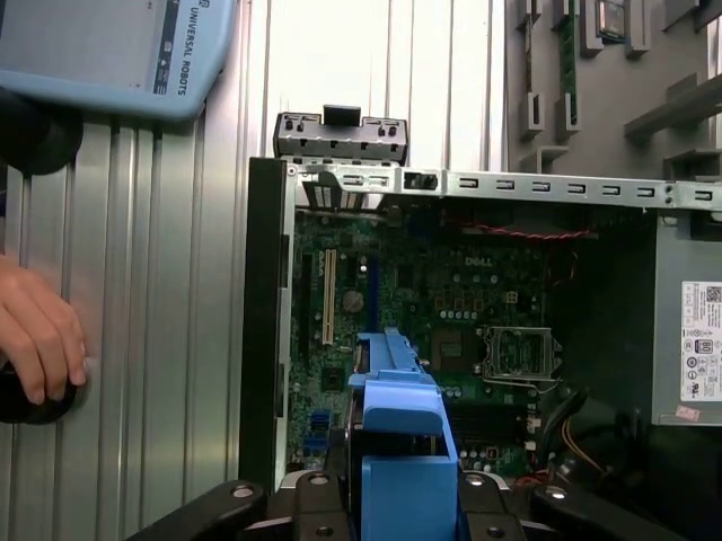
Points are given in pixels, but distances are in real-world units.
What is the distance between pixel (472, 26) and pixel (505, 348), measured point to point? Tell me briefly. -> 12.6 in
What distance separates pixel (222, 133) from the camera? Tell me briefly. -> 16.7 in from the camera.
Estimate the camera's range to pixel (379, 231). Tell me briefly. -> Approximately 16.6 in.
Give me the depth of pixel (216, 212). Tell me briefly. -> About 16.7 in.
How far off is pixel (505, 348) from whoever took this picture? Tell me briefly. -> It's 16.7 in away.
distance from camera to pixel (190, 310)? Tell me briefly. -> I'd estimate 16.7 in.
